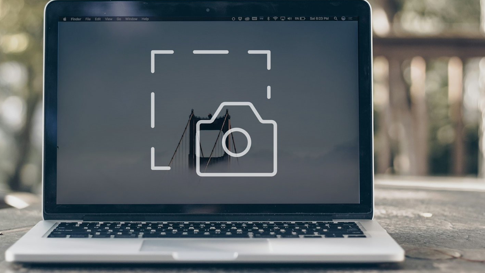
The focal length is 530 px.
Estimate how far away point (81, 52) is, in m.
0.511
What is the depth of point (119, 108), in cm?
51.0
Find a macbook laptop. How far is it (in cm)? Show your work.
Location: (208, 133)
Endpoints: (43, 136), (370, 130)
Size in pixels = sqrt((370 - 43)^2 + (136 - 130)^2) = 327 px
Actual size ≈ 31.4 cm
Distance = focal length * actual size / size in pixels = 530 * 31.4 / 327 = 50.9 cm
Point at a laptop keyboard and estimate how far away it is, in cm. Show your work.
Location: (207, 230)
Endpoints: (49, 235), (361, 230)
Size in pixels = sqrt((361 - 49)^2 + (235 - 230)^2) = 312 px
Actual size ≈ 26.9 cm
Distance = focal length * actual size / size in pixels = 530 * 26.9 / 312 = 45.7 cm
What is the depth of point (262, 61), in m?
0.514
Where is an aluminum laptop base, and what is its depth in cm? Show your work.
Location: (205, 250)
Endpoints: (5, 252), (402, 250)
Size in pixels = sqrt((402 - 5)^2 + (252 - 250)^2) = 397 px
Actual size ≈ 31.0 cm
Distance = focal length * actual size / size in pixels = 530 * 31.0 / 397 = 41.4 cm
